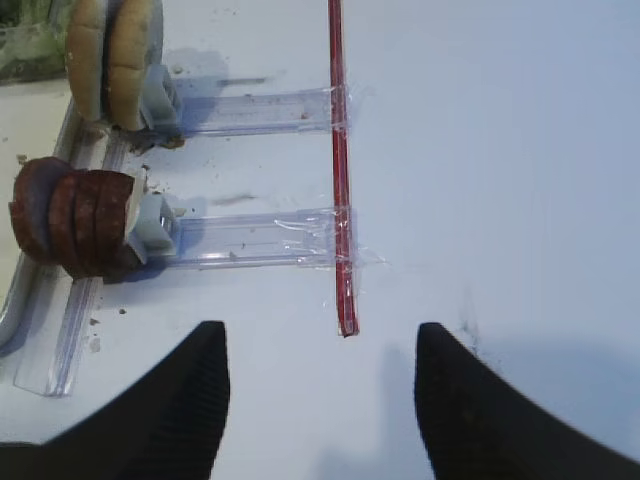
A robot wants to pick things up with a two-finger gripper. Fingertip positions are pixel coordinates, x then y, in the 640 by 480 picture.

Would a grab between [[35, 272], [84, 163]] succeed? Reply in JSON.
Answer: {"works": true}

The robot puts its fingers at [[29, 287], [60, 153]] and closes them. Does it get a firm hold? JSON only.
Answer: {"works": true}

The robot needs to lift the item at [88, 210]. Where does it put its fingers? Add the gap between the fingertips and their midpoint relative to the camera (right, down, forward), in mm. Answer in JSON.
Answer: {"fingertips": [[92, 293], [127, 163]], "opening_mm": 88, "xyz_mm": [-125, -1, 291]}

